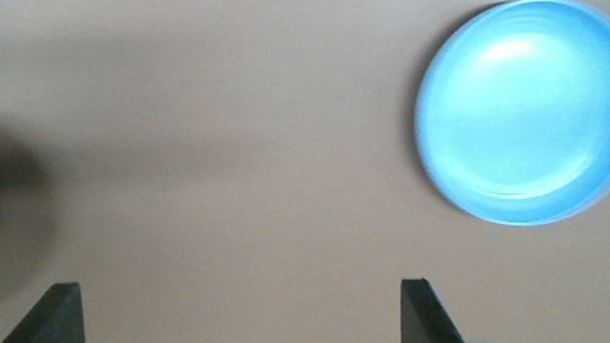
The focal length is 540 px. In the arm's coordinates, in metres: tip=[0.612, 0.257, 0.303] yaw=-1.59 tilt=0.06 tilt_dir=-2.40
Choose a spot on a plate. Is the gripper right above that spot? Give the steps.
Plate: pixel (533, 107)
Going straight down, the gripper lands at: (246, 105)
Gap right in the picture ≈ 0.252 m
Gap up in the picture ≈ -0.008 m
Picture right, in the arm's axes = (cos(yaw), sin(yaw)) = (cos(-1.59), sin(-1.59)) = (-0.019, -1.000)
Picture up, in the arm's axes = (-sin(yaw), cos(yaw)) = (1.000, -0.019)
Move = gap right × picture right + gap up × picture up = 0.252 × (-0.019, -1.000) + (-0.008) × (1.000, -0.019) = (-0.013, -0.252) m
Target = tip + move = (0.612, 0.257) + (-0.013, -0.252) = (0.599, 0.005) m
Length of the move = √((-0.013)² + (-0.252)²) = 0.252 m
Lined up (within 0.02 m)? 0.252 ≥ 0.02, so no
